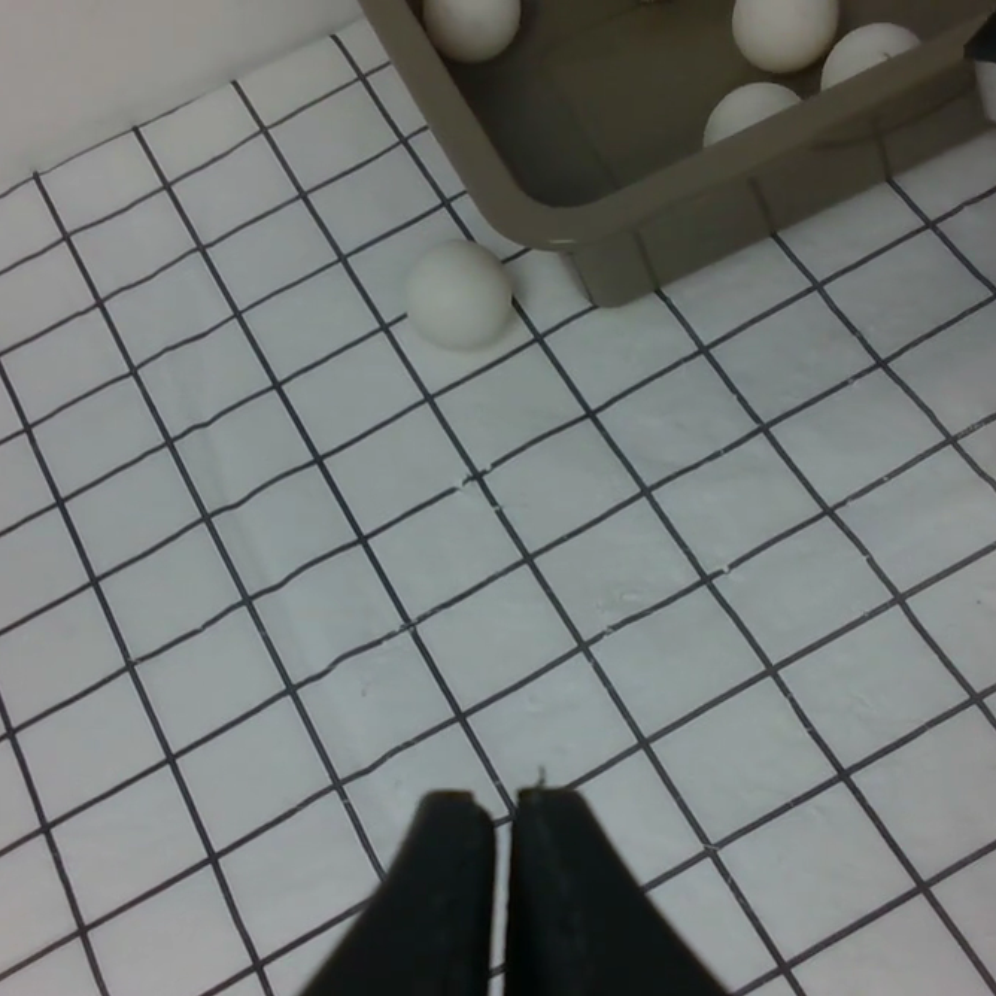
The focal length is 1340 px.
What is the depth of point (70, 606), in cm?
49.3
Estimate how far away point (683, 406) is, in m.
0.481
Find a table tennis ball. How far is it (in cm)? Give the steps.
Position in the image: (458, 278)
Edge pixels: (459, 240), (459, 349)
Apparent span = 349 - 240 = 109 px
Actual span ~ 4.0 cm
Distance from the camera = focal length * actual span / apparent span = 1340 * 4.0 / 109 = 49.2 cm
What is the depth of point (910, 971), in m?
0.390
